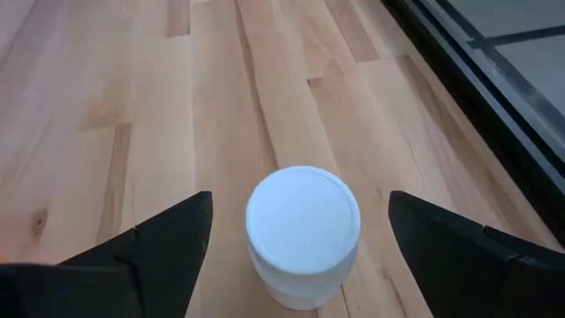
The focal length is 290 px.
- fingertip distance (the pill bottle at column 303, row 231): 2.5 cm
